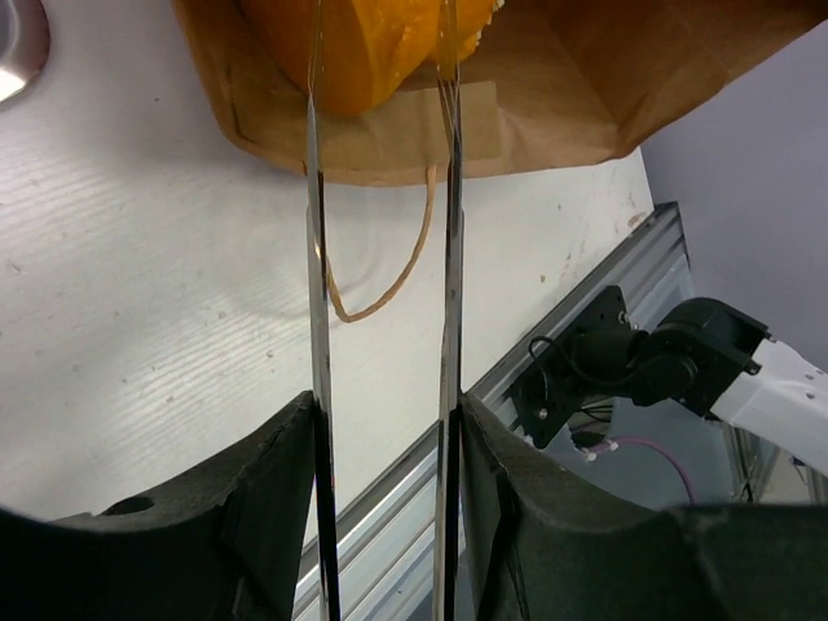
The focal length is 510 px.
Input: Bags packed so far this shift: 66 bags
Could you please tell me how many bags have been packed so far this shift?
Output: 66 bags
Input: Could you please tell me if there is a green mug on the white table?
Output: No, there isn't.
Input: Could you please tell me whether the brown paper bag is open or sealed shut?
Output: It is open.
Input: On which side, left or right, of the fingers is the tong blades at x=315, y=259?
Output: Left.
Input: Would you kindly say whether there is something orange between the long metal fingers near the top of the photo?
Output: Yes, there is something orange there.
